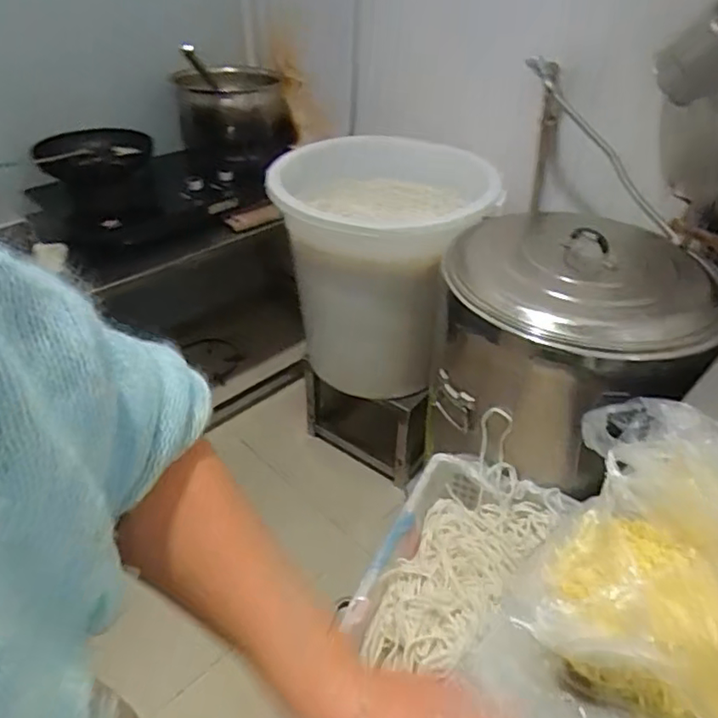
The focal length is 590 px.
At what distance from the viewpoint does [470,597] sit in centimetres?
87.8

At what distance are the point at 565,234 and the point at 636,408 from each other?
388 millimetres

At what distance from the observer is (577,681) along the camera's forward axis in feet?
1.62

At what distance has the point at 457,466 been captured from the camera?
106.2 cm

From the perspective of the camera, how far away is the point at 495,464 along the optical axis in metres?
1.04

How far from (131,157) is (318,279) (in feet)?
2.19

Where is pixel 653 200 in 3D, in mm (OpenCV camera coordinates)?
(596, -321, 1158)

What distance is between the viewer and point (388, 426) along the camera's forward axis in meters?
1.67

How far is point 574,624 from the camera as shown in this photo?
1.520 ft

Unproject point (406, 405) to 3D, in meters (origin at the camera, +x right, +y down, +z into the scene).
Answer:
(0.123, 0.117, 1.522)

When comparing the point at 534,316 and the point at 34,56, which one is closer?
the point at 534,316

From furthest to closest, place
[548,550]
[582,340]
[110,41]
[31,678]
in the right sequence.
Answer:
[110,41] > [582,340] > [548,550] > [31,678]

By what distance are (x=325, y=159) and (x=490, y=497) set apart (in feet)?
2.98

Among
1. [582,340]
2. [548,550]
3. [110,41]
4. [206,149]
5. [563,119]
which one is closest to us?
[548,550]

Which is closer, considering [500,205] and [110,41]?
[500,205]

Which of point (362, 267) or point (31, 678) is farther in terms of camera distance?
point (362, 267)

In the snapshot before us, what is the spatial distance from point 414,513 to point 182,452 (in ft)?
2.23

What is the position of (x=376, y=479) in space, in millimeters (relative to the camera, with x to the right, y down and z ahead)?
(54, 348, 1754)

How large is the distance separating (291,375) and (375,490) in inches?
18.62

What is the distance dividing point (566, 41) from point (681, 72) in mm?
214

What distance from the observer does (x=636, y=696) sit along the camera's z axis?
0.48m

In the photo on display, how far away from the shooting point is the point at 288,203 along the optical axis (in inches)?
48.97

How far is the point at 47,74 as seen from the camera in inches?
62.64
